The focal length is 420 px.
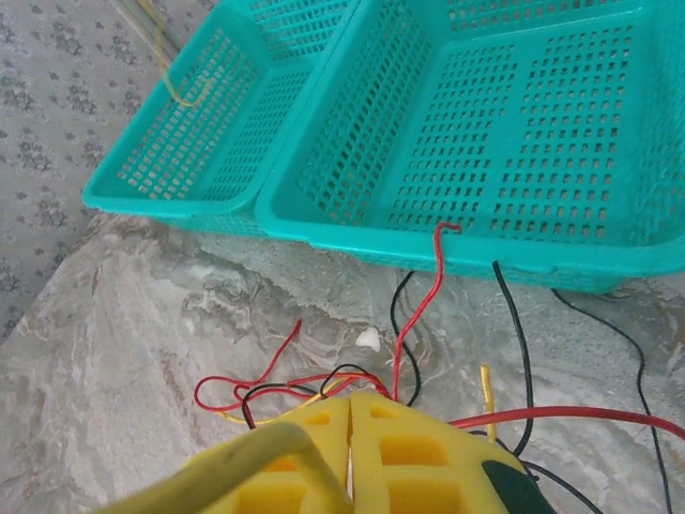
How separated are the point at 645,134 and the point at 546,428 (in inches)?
8.41

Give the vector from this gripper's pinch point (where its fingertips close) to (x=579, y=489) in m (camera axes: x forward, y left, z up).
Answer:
(0.131, -0.127, -0.091)

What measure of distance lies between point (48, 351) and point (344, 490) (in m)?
0.585

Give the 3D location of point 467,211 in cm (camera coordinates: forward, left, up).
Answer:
(34.2, -10.1, 3.8)

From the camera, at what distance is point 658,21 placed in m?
0.333

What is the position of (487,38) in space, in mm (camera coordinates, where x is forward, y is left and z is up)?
(437, -151, 232)

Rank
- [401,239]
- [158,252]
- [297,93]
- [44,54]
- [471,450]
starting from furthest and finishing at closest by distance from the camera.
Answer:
1. [44,54]
2. [297,93]
3. [158,252]
4. [401,239]
5. [471,450]

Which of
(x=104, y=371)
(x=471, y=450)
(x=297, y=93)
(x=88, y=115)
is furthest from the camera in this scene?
(x=88, y=115)

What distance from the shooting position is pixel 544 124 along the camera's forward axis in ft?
1.151

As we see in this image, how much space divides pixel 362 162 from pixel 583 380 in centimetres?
23.7

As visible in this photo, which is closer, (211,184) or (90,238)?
(211,184)

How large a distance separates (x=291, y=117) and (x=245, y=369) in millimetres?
218

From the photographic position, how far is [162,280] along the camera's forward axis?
1.578 ft

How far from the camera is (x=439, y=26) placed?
445mm

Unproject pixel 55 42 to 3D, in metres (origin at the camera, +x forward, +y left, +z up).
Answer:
(0.615, 0.429, 0.320)

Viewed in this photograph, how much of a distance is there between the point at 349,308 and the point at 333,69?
20.0 centimetres

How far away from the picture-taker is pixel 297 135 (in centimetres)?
32.2

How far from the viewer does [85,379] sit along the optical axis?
0.451 metres

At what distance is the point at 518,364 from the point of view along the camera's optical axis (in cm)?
27.0

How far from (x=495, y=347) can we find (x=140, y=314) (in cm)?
37.8

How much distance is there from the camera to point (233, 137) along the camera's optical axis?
1.841 feet

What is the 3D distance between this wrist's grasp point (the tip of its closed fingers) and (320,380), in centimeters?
24.2

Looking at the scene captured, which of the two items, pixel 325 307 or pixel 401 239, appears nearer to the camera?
pixel 401 239

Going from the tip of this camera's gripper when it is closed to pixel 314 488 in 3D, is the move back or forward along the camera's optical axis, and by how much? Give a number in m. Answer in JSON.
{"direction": "back", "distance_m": 0.036}

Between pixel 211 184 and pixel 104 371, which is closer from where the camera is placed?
pixel 104 371

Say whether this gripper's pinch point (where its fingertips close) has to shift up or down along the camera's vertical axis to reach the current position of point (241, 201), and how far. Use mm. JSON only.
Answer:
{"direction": "up", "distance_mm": 77}

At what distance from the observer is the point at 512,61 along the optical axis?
0.406 m
